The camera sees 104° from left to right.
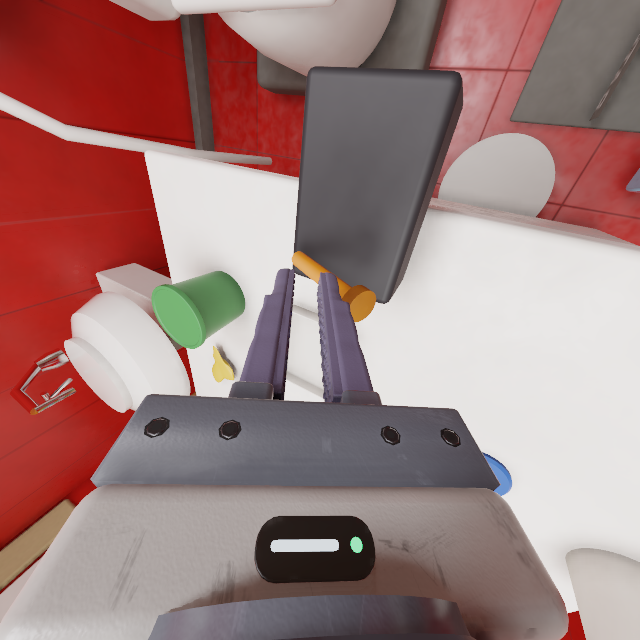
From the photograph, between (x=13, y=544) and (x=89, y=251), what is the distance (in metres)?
1.419

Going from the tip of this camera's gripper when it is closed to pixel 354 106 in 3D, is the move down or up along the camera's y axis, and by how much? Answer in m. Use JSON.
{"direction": "up", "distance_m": 0.140}

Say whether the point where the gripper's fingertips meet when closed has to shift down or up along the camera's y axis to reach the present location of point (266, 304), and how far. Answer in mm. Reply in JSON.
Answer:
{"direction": "down", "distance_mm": 18}

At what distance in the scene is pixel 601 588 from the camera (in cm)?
33.0

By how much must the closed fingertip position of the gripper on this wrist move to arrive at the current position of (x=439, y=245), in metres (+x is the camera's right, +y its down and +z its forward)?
(0.144, -0.059, 0.113)

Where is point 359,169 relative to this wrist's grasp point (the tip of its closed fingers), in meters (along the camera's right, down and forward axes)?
(0.043, -0.102, 0.044)

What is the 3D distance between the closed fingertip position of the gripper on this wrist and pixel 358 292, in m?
0.041

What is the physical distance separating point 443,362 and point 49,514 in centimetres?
202.6

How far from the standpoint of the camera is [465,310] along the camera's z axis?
0.297 m

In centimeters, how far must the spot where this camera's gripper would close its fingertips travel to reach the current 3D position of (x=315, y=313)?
23.3

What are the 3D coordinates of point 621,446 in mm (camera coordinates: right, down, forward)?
(347, 146, 285)

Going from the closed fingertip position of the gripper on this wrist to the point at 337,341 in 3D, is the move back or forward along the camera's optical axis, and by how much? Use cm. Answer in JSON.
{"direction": "back", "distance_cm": 6.4}

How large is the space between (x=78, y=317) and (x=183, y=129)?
1.065 metres

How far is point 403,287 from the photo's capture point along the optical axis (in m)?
0.319

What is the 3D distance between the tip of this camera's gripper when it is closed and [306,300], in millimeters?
236

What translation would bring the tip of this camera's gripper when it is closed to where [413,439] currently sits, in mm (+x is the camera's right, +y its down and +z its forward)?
(31, 54, -108)

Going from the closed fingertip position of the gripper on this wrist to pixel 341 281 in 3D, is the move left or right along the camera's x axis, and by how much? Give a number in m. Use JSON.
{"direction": "right", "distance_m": 0.027}

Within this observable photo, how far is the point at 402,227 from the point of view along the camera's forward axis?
215 mm

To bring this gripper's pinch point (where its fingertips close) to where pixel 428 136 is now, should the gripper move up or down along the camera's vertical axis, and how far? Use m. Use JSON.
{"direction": "up", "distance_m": 0.108}

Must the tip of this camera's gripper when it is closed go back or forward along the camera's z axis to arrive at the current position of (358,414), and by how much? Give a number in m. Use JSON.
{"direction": "back", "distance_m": 0.104}
